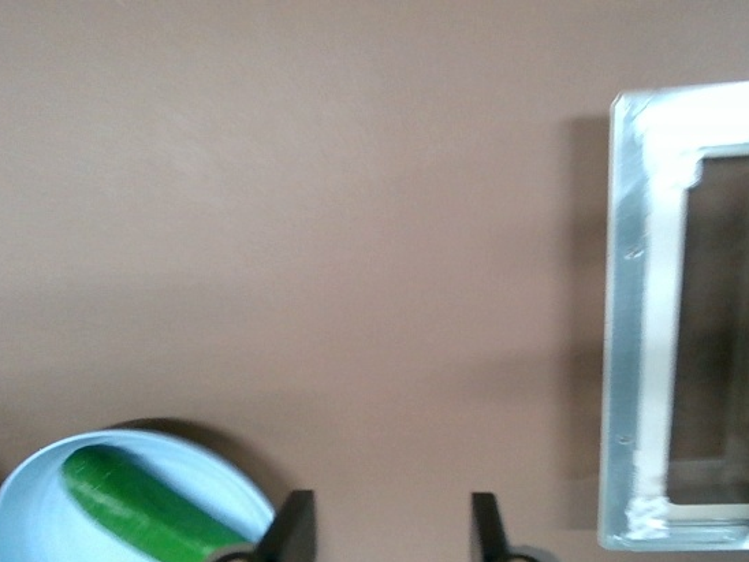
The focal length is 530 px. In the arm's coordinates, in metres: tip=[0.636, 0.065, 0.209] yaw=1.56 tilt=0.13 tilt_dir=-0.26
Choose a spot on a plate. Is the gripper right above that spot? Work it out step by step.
Plate: at (49, 550)
Going straight down, the gripper lands at: (430, 329)
Gap right in the image ≈ -0.290 m
Gap up in the image ≈ -0.166 m
Image right, in the arm's axes = (cos(yaw), sin(yaw)) = (cos(1.56), sin(1.56)) = (0.011, 1.000)
Image up, in the arm's axes = (-sin(yaw), cos(yaw)) = (-1.000, 0.011)
Move = gap right × image right + gap up × image up = -0.290 × (0.011, 1.000) + (-0.166) × (-1.000, 0.011) = (0.163, -0.292) m
Target = tip + move = (0.636, 0.065) + (0.163, -0.292) = (0.799, -0.227) m
Length of the move = √(0.163² + (-0.292)²) = 0.334 m
Lined up (within 0.02 m)? 0.334 ≥ 0.02, so no
